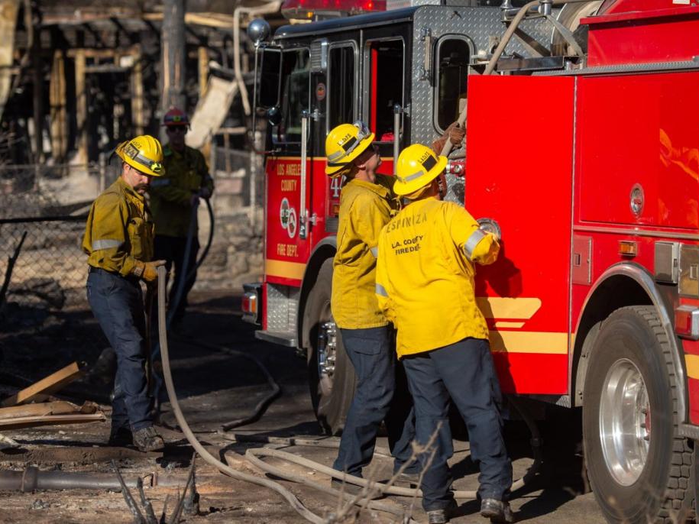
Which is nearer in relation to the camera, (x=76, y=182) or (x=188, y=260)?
(x=188, y=260)

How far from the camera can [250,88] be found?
5211cm

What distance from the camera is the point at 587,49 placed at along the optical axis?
13.9m

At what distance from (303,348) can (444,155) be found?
3505 mm

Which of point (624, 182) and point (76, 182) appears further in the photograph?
point (76, 182)

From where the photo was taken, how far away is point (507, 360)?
43.1 feet

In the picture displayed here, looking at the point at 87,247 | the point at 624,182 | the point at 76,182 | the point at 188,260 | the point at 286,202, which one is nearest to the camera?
the point at 624,182

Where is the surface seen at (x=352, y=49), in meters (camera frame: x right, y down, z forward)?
(0.02, -1.39, 17.25)

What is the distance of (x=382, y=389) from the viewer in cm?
1360

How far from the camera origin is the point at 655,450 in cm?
1127

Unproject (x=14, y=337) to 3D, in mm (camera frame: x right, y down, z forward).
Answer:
(-3128, 702, 24526)

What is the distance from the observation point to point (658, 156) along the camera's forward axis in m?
11.5

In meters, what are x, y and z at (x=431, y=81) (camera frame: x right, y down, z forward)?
(0.50, -1.10, 15.97)

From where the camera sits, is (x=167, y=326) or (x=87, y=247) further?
(x=167, y=326)

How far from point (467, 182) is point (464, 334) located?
1165mm

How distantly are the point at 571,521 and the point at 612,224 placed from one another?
1.54 metres

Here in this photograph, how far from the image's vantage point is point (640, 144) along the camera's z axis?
38.7ft

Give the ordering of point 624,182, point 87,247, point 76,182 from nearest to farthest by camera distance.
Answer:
point 624,182
point 87,247
point 76,182

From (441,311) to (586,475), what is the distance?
139cm

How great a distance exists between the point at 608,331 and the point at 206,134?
3827 cm

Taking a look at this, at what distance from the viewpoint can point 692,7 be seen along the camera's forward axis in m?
11.2

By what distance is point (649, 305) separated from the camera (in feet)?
38.8

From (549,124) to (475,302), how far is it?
3.19 ft
